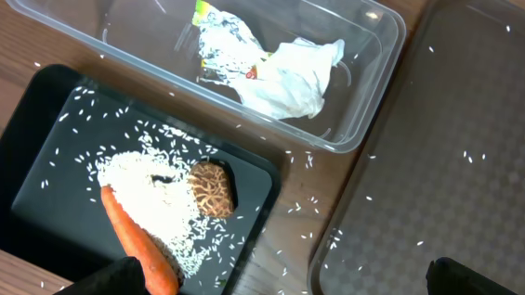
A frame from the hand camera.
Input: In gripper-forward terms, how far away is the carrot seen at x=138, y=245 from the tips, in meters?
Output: 0.173 meters.
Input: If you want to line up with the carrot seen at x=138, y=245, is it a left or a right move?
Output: Left.
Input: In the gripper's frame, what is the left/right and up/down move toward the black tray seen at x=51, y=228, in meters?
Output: 0.262 meters to the left / 0.134 meters down.
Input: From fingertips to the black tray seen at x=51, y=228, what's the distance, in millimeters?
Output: 353 millimeters.
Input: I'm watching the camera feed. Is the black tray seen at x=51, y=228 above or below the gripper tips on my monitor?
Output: Above.
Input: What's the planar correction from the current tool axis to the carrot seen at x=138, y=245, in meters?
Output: 0.155 meters to the left / 0.138 meters down.
